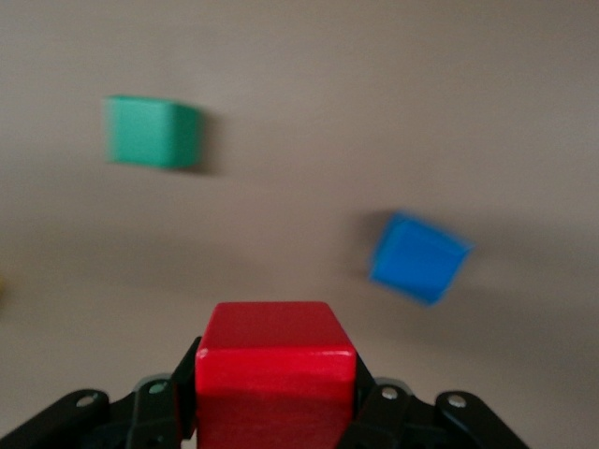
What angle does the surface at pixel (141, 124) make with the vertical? 87°
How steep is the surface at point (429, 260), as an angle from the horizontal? 2°
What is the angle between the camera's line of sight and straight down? 16°
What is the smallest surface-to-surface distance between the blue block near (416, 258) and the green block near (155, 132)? 164 mm
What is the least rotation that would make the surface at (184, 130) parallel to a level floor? 88°
